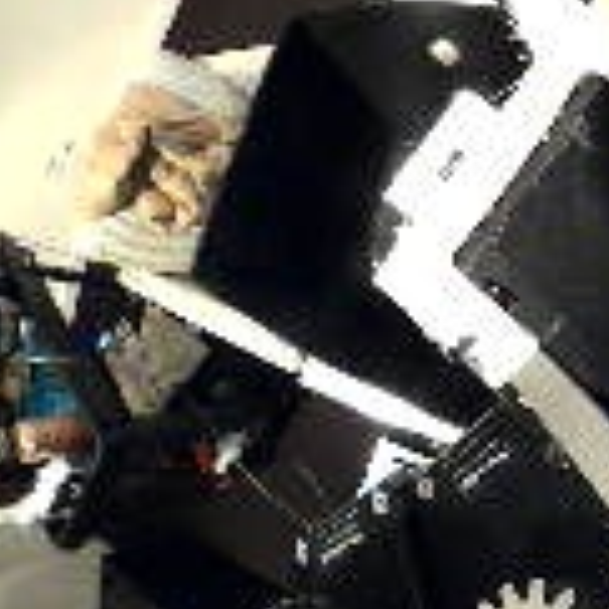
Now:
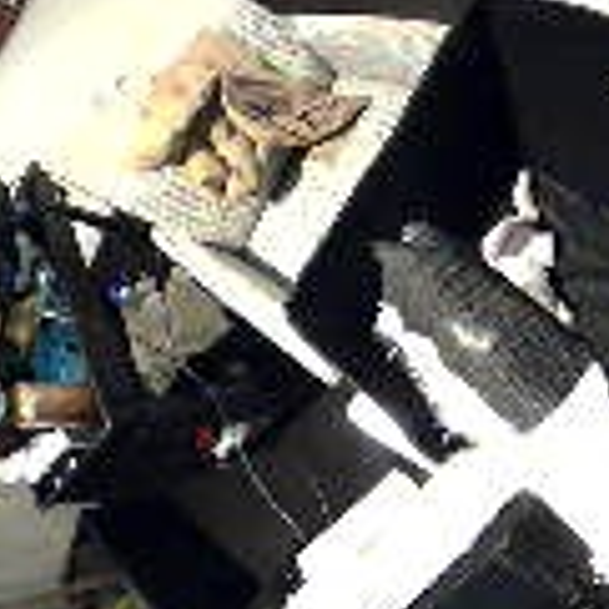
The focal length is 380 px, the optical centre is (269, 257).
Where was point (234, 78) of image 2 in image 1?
[164, 122]
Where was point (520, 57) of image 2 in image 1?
[347, 54]
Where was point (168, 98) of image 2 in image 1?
[110, 150]
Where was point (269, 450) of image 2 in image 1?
[268, 463]
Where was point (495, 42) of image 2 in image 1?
[322, 46]
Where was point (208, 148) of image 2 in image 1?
[153, 188]
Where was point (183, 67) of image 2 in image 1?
[120, 121]
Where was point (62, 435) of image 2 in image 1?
[63, 463]
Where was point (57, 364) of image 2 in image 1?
[49, 405]
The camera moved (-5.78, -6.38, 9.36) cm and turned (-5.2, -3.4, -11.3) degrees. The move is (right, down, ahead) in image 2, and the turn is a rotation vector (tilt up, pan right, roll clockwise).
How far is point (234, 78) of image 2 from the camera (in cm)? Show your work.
In image 1: (164, 122)
Lens distortion: too large to triangulate
Depth: about 83.8 cm
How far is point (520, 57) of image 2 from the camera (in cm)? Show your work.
In image 1: (347, 54)
Lens distortion: too large to triangulate
Depth: about 25.7 cm
